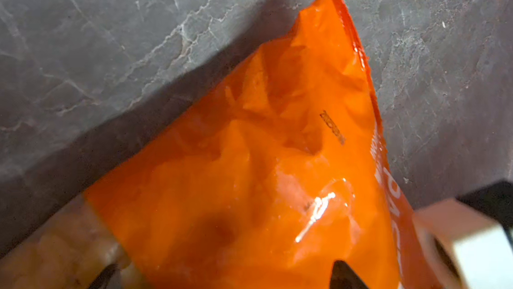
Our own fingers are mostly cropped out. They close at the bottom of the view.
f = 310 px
Pointing the fingers straight at the orange bag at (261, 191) calls for a shift of 0.014 meters right and 0.011 meters up.
The photo places the orange bag at a depth of 0.113 meters.
